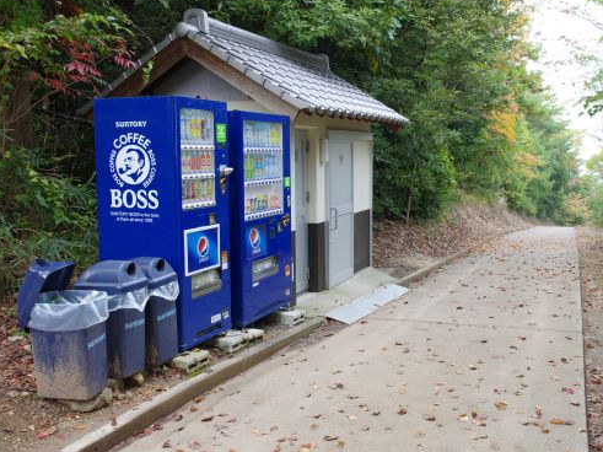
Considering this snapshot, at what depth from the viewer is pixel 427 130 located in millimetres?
14584

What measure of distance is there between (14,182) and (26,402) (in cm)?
362

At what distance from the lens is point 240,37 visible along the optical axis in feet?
28.1

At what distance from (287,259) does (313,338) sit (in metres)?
1.07

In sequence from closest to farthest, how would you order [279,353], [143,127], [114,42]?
[143,127] → [279,353] → [114,42]

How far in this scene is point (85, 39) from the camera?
748 centimetres

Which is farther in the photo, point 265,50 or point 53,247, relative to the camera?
point 265,50

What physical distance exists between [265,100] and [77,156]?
13.4 feet

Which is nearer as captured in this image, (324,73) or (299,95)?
(299,95)

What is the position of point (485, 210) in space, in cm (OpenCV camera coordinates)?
(859, -72, 2717)

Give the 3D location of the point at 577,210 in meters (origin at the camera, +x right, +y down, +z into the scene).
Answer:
(21.63, -1.20, 45.28)

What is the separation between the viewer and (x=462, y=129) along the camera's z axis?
70.1ft

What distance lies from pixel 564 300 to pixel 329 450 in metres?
6.51

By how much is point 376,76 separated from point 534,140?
86.2 feet

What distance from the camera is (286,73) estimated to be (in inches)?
339

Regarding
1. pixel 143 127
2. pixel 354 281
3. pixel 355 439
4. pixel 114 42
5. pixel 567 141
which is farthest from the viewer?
pixel 567 141

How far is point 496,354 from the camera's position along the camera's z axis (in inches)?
260

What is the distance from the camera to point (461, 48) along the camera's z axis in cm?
1405

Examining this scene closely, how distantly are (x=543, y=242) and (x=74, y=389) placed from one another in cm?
1773

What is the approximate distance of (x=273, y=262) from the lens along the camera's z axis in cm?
745

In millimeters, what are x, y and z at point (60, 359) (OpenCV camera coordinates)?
(-1832, 1016, 4600)

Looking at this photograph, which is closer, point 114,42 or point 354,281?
point 114,42

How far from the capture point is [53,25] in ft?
22.0
